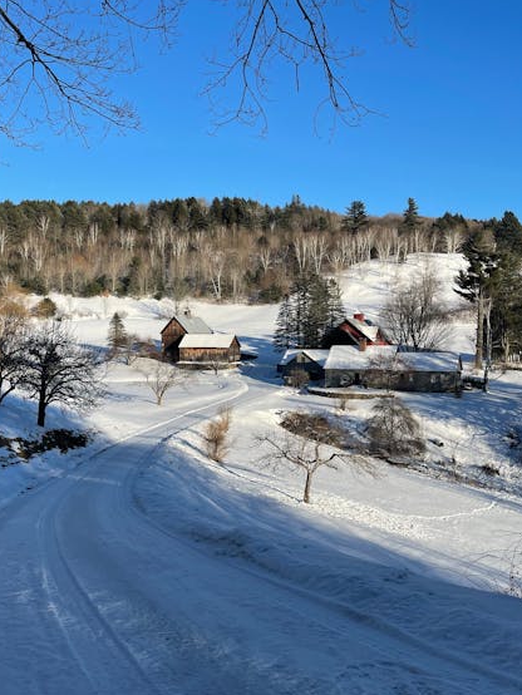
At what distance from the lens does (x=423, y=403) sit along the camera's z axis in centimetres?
4442

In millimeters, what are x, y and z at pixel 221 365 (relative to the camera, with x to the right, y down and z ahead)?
(-5002, 2286, 66872)

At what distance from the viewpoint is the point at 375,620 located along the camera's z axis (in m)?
5.46

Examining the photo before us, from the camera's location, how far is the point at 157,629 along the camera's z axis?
17.1 feet

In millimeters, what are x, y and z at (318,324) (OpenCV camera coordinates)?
(7442, -3049, 70031)

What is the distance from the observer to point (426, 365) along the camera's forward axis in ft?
169

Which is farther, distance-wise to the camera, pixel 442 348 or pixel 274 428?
pixel 442 348

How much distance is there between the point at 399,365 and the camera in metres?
51.6

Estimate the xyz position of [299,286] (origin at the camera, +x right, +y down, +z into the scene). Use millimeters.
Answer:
(5336, -8551, 74819)

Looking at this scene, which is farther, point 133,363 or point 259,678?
point 133,363

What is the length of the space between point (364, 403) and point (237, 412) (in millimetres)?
12268

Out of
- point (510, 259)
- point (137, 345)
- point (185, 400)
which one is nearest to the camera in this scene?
point (185, 400)

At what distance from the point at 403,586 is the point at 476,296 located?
58.8 meters

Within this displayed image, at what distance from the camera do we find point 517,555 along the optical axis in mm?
17157

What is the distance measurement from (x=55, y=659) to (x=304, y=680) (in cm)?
214

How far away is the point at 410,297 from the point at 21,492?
59053 millimetres

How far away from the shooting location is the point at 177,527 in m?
11.8

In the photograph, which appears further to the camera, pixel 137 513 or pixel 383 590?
pixel 137 513

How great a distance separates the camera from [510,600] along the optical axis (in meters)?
6.27

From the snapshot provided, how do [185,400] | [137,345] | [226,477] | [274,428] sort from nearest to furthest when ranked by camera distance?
[226,477] < [274,428] < [185,400] < [137,345]

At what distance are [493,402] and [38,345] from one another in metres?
35.1

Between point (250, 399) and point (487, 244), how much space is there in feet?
112

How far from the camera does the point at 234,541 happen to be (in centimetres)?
945
